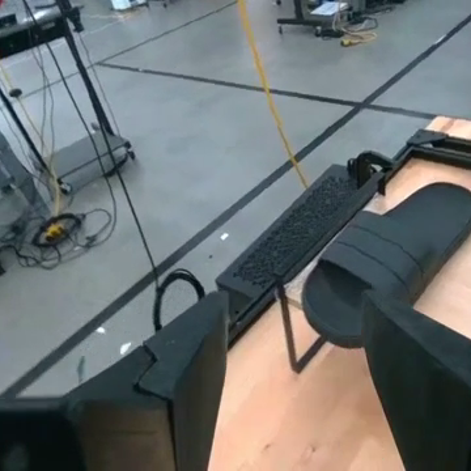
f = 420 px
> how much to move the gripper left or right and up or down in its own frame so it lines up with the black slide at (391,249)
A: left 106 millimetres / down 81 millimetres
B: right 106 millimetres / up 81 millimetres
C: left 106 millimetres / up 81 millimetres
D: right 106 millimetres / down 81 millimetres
D
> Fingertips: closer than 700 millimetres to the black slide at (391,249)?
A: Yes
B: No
A
